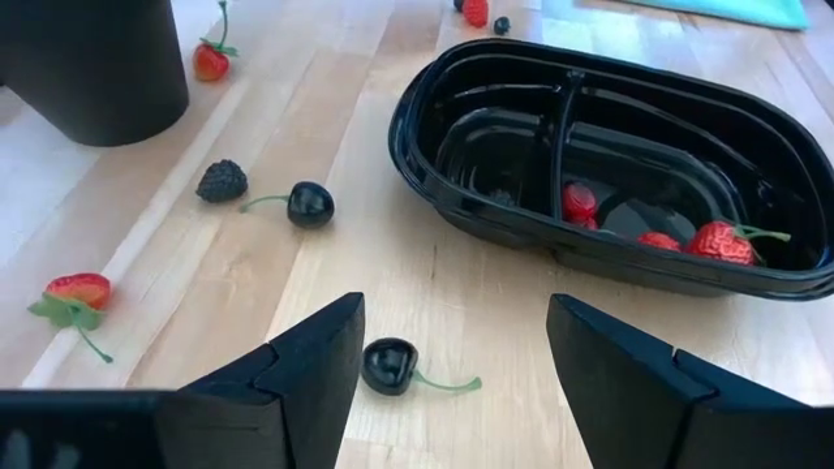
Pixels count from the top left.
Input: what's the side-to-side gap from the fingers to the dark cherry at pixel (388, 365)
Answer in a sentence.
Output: Laterally, the dark cherry at pixel (388, 365) lies away from the gripper tips by 0.9 inches to the left.
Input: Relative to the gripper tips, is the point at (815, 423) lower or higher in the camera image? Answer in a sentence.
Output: In the camera image, the point at (815, 423) appears lower than the gripper tips.
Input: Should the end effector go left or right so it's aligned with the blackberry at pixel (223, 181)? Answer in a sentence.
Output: To reach the blackberry at pixel (223, 181), the hand has to go left.
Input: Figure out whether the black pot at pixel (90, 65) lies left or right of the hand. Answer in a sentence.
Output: To grasp the black pot at pixel (90, 65), the jaws have to slide left.
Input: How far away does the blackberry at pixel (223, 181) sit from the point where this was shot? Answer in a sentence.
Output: The range from the camera to the blackberry at pixel (223, 181) is 9.2 inches.
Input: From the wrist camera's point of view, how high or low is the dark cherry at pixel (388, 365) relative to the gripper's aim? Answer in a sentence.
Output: Seen from the wrist camera, the dark cherry at pixel (388, 365) sits off the gripper axis vertically, at 2.2 inches down.
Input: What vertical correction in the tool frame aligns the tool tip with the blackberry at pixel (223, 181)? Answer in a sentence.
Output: In gripper coordinates, the vertical delta from the gripper's pointing axis to the blackberry at pixel (223, 181) is 0.2 inches up.
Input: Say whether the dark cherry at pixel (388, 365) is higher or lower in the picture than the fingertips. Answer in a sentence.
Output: The dark cherry at pixel (388, 365) is lower in the picture.
